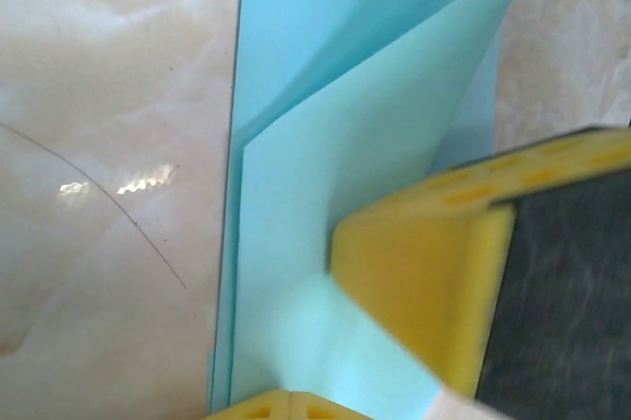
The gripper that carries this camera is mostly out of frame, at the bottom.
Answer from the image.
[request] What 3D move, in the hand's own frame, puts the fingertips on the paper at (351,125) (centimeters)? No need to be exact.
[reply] 1 centimetre to the right, then 6 centimetres up, then 3 centimetres forward
